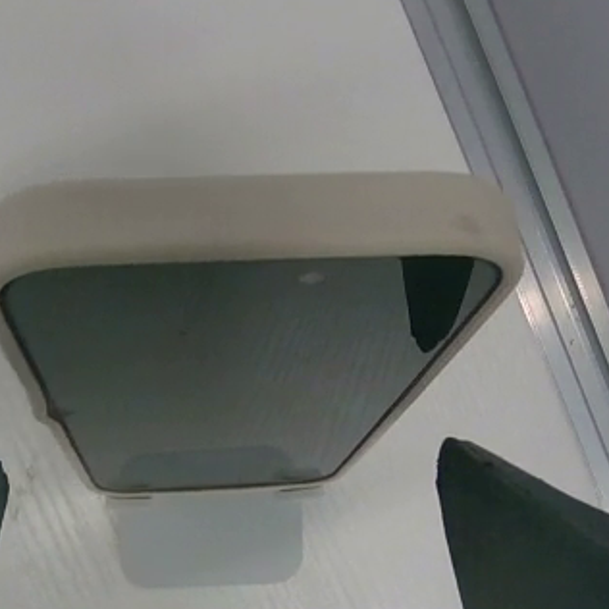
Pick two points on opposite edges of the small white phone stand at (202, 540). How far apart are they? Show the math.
Physical span ≈ 6.7 cm
Edges: (115, 543), (300, 537)
Span in pixels = √((300 − 115)² + (543 − 537)²) = 185 px
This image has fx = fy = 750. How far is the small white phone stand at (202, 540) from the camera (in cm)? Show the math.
Depth = focal length × physical span ÷ span in pixels = 750 × 6.7 ÷ 185 = 27.2 cm
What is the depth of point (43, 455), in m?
0.271
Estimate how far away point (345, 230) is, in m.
0.093
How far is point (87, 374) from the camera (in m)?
0.125
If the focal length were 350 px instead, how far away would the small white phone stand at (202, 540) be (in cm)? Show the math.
Depth = focal length × physical span ÷ span in pixels = 350 × 6.7 ÷ 185 = 12.7 cm
